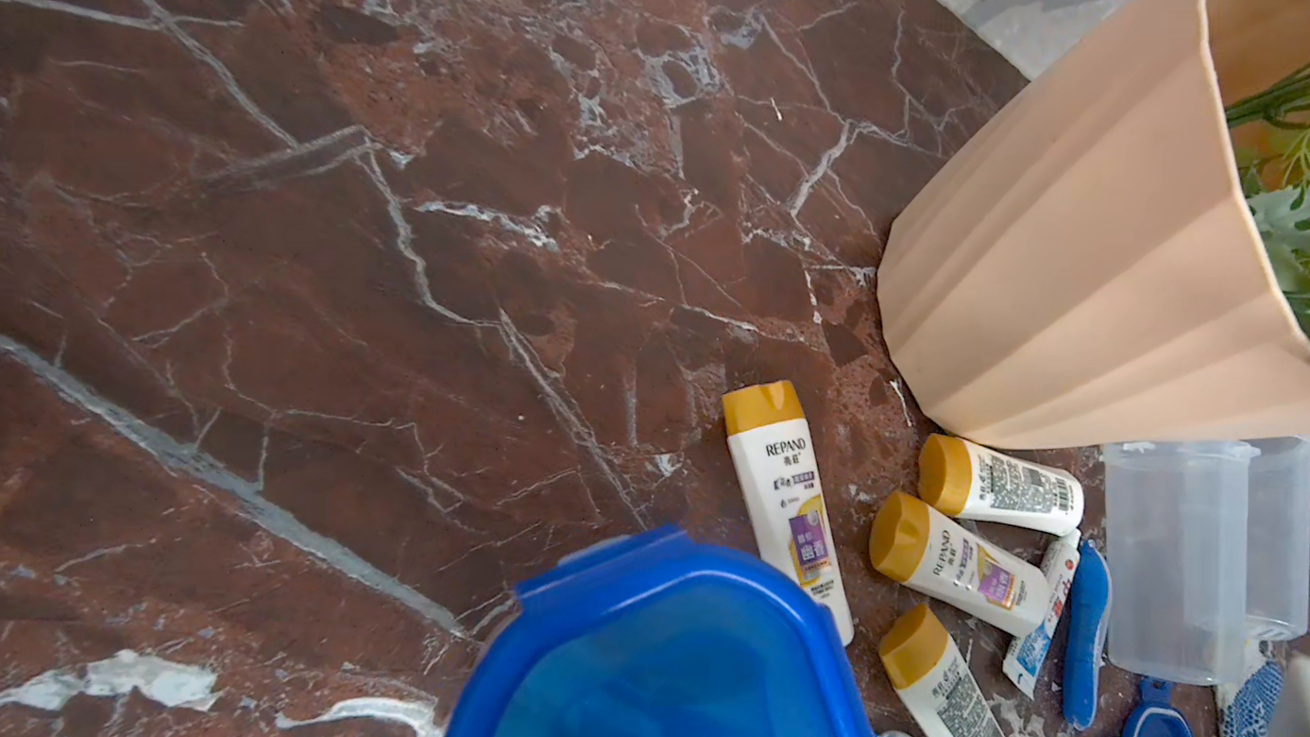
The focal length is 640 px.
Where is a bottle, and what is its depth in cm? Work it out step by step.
Location: (768, 426)
Opposite edges: (753, 526), (825, 509)
Apparent size = sqrt((825 - 753)^2 + (526 - 509)^2) = 74 px
Physical size ≈ 3.5 cm
Depth = focal length * physical size / apparent size = 640 * 3.5 / 74 = 30.3 cm
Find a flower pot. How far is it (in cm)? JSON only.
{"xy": [1082, 304], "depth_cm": 25.3}
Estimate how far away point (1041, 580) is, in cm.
36.9
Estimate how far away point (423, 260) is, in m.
0.250
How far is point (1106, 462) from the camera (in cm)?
45.3
